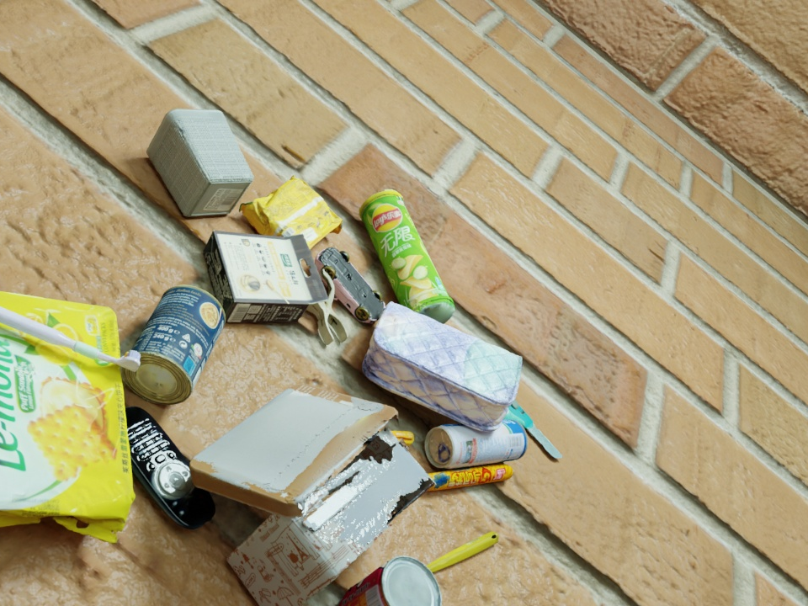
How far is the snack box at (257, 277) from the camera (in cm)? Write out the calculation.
Edges: (208, 277), (321, 277)
Physical size across the view ≈ 14.0 cm
Size in pixels = 321 − 208 = 113 px
Focal length ≈ 770 px
Distance from the camera = focal length × physical size ÷ size in pixels = 770 × 14.0 ÷ 113 = 95.4 cm
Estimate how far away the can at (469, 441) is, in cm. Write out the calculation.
Edges: (424, 448), (527, 442)
Physical size across the view ≈ 13.0 cm
Size in pixels = √((527 − 424)² + (448 − 442)²) = 103 px
Distance from the camera = focal length × physical size ÷ size in pixels = 770 × 13.0 ÷ 103 = 97.2 cm
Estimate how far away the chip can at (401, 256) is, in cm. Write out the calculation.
Edges: (377, 192), (441, 322)
Physical size across the view ≈ 21.1 cm
Size in pixels = √((441 − 377)² + (322 − 192)²) = 145 px
Distance from the camera = focal length × physical size ÷ size in pixels = 770 × 21.1 ÷ 145 = 112.0 cm
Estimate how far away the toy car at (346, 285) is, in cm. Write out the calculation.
Edges: (321, 251), (376, 320)
Physical size across the view ≈ 12.1 cm
Size in pixels = √((376 − 321)² + (320 − 251)²) = 88 px
Distance from the camera = focal length × physical size ÷ size in pixels = 770 × 12.1 ÷ 88 = 105.9 cm
